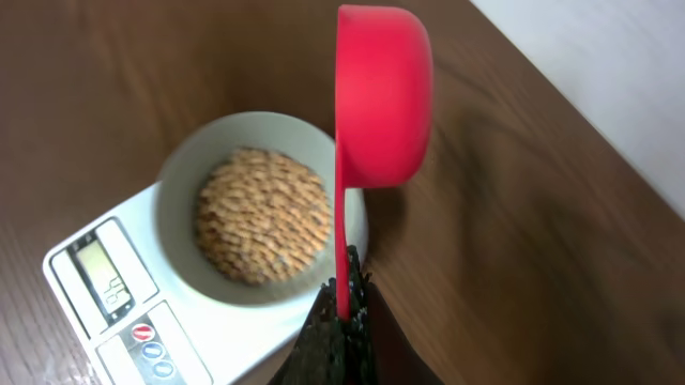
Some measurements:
The estimated length of the display at (105, 279) is 2.0in.
The nearer to the camera, of the red scoop at (383, 60) and the scale at (163, 336), is the red scoop.
Edge to edge, the display at (105, 279) spans 0.7in.
